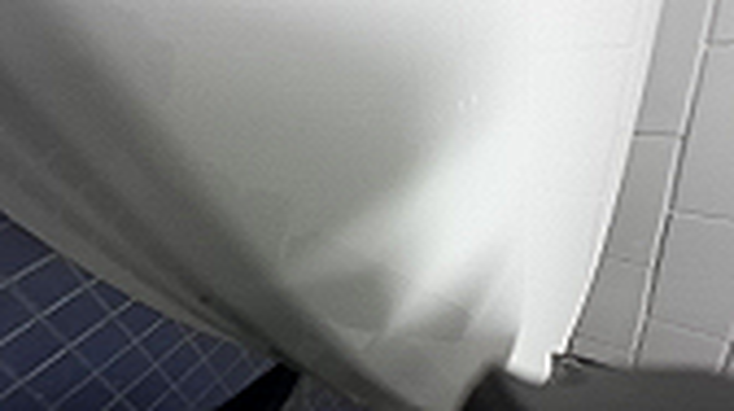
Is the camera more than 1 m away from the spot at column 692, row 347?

no

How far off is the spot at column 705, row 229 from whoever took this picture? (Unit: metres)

The spot at column 705, row 229 appears at a camera distance of 0.399 m.

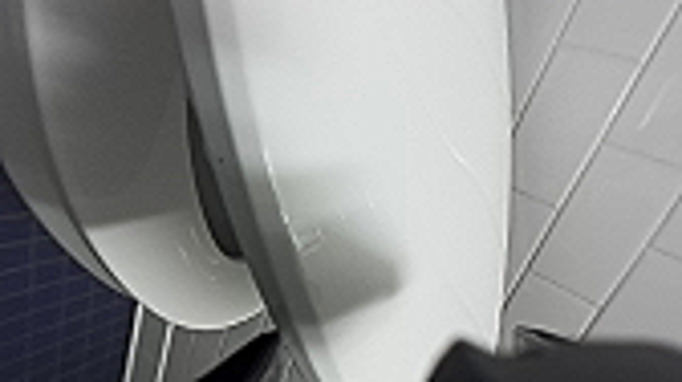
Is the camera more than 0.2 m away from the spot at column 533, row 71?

yes

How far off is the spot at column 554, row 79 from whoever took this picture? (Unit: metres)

The spot at column 554, row 79 appears at a camera distance of 0.377 m.

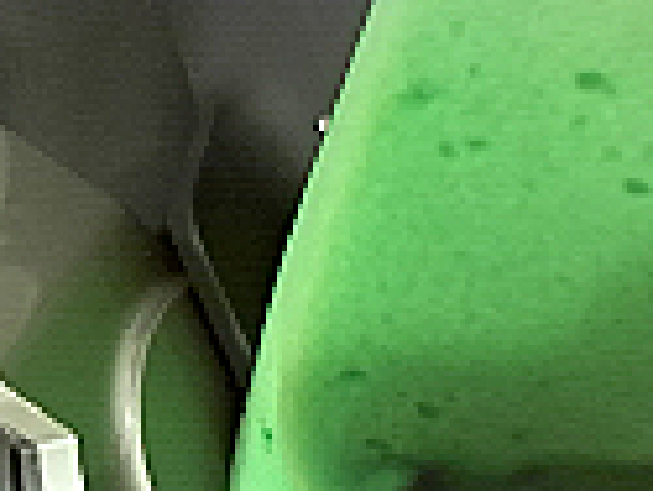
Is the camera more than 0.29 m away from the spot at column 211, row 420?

no

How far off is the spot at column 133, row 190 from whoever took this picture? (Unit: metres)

The spot at column 133, row 190 appears at a camera distance of 0.237 m.

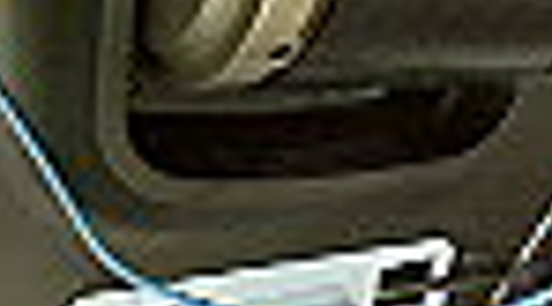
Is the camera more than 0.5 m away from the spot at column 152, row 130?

no

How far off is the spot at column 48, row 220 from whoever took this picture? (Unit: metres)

The spot at column 48, row 220 appears at a camera distance of 0.251 m.

